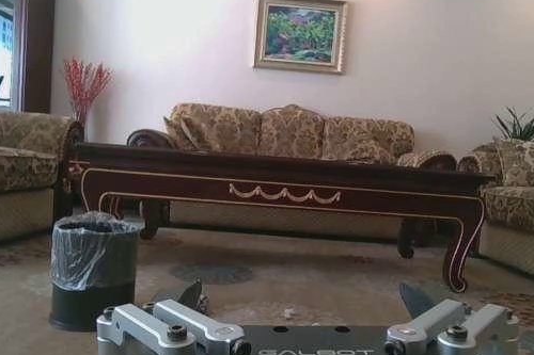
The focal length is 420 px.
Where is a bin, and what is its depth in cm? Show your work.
Location: (92, 267)
Edges: (50, 268), (136, 275)
Apparent size = √((136 − 50)² + (275 − 268)²) = 86 px
Physical size ≈ 22.0 cm
Distance = focal length × physical size ÷ apparent size = 420 × 22.0 ÷ 86 = 107.4 cm
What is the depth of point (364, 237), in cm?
288.5
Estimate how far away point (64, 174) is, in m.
2.347
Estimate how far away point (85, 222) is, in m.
1.245
